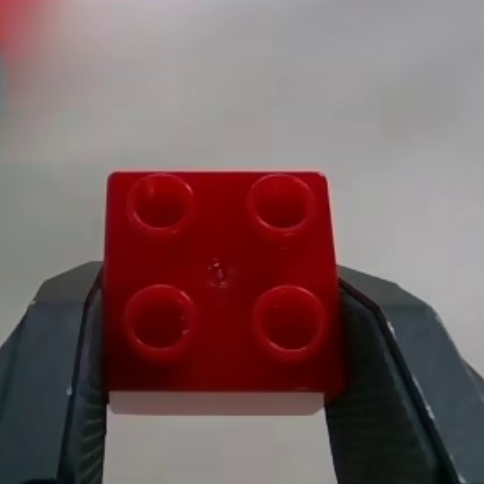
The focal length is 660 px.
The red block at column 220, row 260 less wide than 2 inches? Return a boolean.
True

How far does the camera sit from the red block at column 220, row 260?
Approx. 0.09 metres

